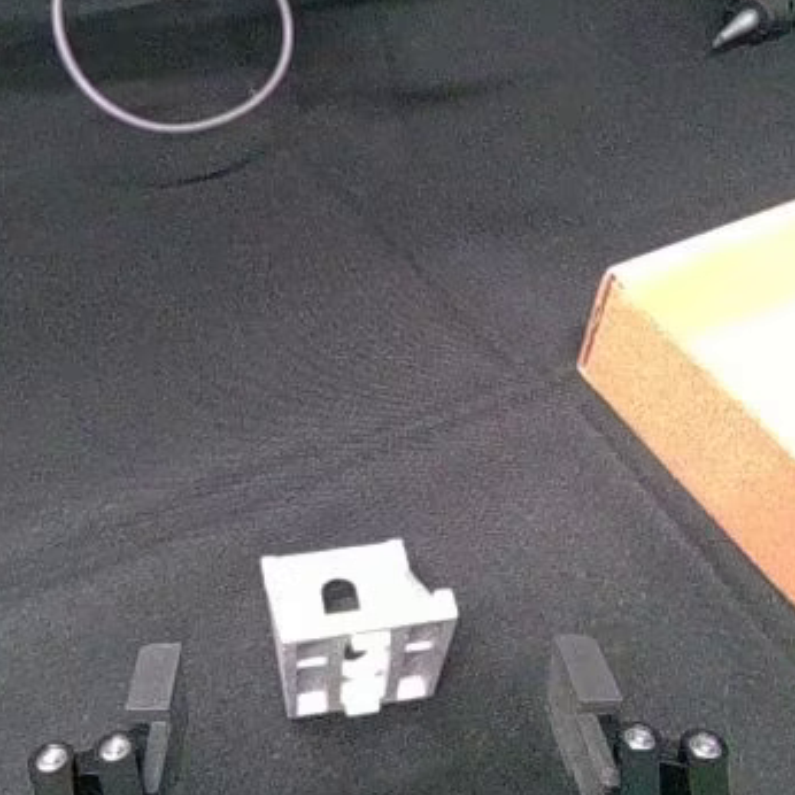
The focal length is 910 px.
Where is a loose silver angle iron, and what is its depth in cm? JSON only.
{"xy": [359, 635], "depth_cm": 17.3}
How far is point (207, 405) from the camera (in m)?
0.262
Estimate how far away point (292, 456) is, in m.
0.250
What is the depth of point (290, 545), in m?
0.232
